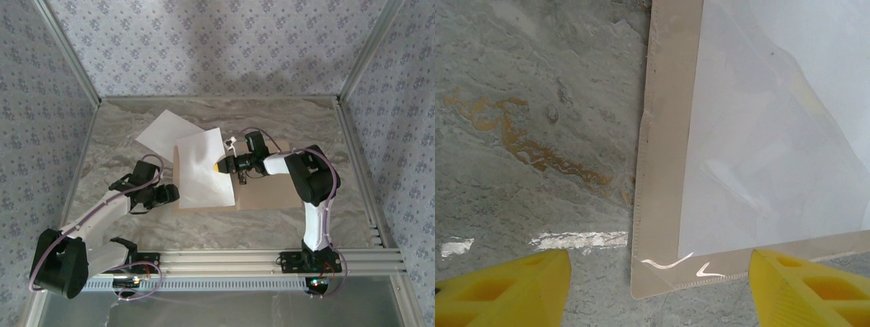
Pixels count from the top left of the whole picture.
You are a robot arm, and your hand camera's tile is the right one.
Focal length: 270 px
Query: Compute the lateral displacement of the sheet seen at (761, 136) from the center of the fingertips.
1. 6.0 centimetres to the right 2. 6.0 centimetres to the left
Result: 1.
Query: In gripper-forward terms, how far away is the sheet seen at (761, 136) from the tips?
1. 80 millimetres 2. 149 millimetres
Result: 1.
